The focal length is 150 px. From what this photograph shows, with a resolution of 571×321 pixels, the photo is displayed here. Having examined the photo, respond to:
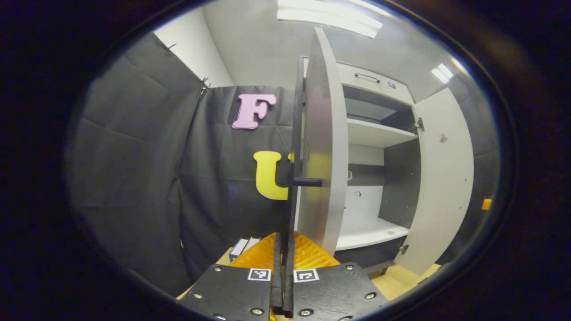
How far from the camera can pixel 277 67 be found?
4.384 feet

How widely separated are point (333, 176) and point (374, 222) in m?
0.416

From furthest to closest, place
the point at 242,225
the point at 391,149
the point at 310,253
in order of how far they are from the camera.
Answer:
the point at 242,225
the point at 391,149
the point at 310,253

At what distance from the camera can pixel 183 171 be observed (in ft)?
1.678

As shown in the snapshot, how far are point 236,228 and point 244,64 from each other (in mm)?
1834

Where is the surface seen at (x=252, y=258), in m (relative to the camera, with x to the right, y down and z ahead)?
(-0.022, 0.074, 0.075)

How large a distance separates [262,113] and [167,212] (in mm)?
637

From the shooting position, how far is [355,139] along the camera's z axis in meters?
0.387

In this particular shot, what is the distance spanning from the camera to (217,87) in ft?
1.933

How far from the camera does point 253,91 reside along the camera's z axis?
603mm

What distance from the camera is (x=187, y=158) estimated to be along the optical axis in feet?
1.709

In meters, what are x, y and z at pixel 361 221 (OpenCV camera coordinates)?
(0.258, 0.224, 0.394)

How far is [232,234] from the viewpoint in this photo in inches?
20.02

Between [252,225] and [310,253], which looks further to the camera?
[252,225]

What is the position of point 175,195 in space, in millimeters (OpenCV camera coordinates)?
(-458, 151, 456)

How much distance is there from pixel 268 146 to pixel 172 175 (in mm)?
432

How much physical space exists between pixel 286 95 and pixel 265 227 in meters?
0.682

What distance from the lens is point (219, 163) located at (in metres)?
0.537

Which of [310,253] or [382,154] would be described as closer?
[310,253]

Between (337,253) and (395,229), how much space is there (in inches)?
6.86

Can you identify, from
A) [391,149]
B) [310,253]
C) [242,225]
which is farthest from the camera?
[242,225]

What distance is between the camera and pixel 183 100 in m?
0.473
